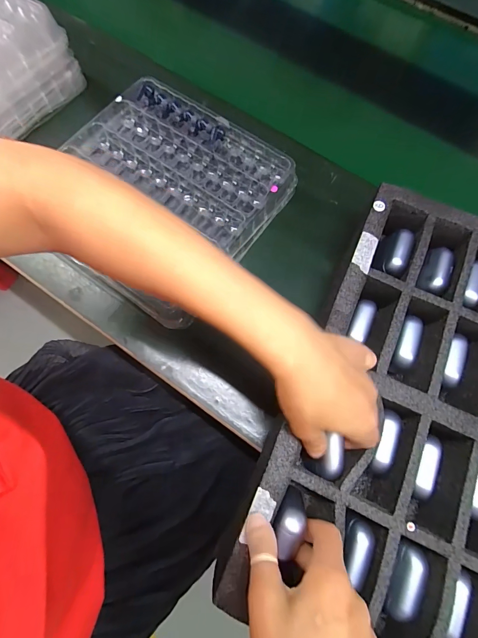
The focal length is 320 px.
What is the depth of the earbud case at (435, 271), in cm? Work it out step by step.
Edges: (446, 247), (428, 292)
Physical span ≈ 5.3 cm
Span in the image = √((446 − 428)² + (292 − 247)²) = 48 px
Distance from the camera = focal length × physical span / span in the image = 320 × 5.3 / 48 = 35.3 cm
